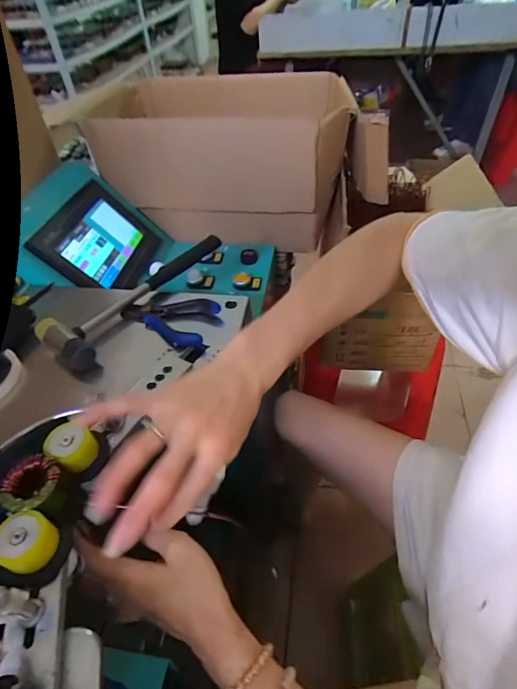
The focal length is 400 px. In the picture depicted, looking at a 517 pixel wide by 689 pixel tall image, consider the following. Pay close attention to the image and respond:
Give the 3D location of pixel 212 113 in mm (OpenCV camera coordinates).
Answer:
(-96, -480, 825)

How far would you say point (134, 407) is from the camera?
11.85 inches

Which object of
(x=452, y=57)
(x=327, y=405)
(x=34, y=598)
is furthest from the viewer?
(x=452, y=57)

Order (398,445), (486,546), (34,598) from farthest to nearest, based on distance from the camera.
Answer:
(398,445), (486,546), (34,598)

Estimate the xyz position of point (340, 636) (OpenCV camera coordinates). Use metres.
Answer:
(0.170, 0.604, 0.821)

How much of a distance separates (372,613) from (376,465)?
45.5cm

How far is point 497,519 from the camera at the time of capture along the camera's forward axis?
293 millimetres

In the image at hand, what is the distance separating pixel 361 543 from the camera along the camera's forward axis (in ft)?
3.045

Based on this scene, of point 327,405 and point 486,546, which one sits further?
point 327,405

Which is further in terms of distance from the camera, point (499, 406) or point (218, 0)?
point (218, 0)

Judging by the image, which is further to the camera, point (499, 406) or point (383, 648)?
point (383, 648)

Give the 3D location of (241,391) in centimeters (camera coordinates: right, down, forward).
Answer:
(-1.3, 3.8, 32.0)

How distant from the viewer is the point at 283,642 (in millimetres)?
804

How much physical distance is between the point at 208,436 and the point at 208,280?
0.406m

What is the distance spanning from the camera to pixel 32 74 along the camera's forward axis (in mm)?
2072

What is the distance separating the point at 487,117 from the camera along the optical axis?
1976mm

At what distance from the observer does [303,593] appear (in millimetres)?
870

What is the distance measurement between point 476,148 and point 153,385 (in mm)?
2409

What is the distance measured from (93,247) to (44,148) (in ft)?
0.618

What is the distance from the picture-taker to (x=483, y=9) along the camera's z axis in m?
1.518

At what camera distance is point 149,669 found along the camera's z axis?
0.406m

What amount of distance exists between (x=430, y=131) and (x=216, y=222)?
2.252 meters

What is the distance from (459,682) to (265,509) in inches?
26.35
